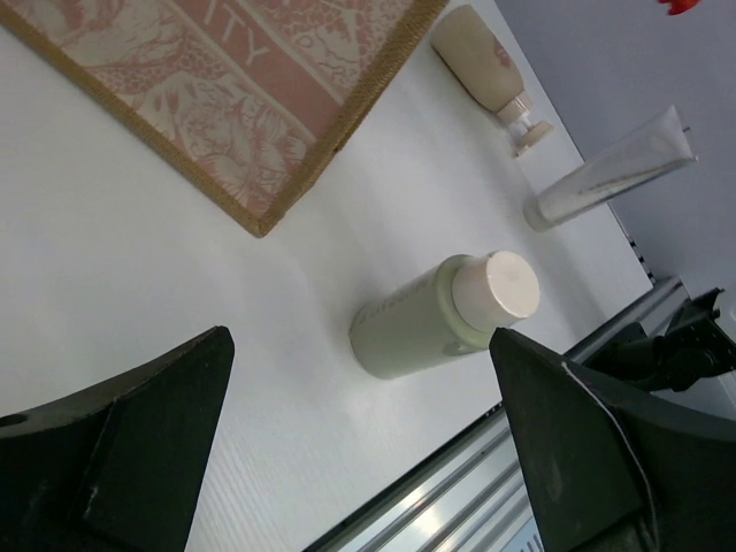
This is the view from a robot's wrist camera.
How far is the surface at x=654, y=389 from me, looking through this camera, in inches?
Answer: 20.1 inches
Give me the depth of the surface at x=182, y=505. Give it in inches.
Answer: 4.3 inches
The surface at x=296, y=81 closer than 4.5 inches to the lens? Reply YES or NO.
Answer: NO
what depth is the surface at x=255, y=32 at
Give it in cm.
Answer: 26.2 centimeters
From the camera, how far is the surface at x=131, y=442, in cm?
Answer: 8.6 centimeters
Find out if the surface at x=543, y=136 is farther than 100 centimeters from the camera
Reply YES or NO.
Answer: NO
